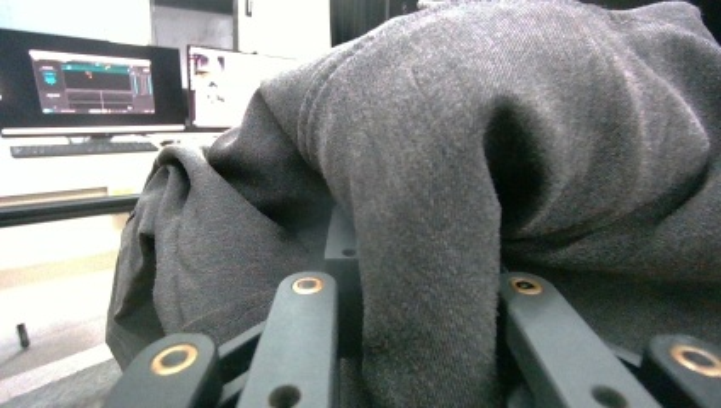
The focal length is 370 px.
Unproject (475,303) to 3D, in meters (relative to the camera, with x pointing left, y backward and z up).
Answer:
(-0.020, -0.063, -0.017)

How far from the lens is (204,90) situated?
1647 mm

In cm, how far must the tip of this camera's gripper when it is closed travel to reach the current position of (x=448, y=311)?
5.1

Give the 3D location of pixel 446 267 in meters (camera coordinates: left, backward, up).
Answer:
(-0.015, -0.063, -0.011)

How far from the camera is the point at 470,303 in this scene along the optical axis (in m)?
0.063

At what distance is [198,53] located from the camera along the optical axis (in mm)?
1584

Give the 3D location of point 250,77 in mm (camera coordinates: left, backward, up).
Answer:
(522, -1775, 610)

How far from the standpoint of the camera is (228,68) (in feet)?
5.549

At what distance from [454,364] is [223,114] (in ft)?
6.056

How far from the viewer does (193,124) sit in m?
1.647

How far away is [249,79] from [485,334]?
190.0 cm

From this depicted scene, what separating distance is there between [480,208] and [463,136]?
1.3cm

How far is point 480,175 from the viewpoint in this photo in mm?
63

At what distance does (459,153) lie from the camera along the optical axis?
6.2 centimetres

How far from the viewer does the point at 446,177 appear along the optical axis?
0.206ft

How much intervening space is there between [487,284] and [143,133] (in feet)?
5.784

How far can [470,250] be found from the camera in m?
0.063

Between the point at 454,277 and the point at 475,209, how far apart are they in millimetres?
12

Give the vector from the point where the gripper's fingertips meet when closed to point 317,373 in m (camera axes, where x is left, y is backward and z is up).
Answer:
(0.017, 0.060, -0.018)

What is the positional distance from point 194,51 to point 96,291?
102.5 centimetres
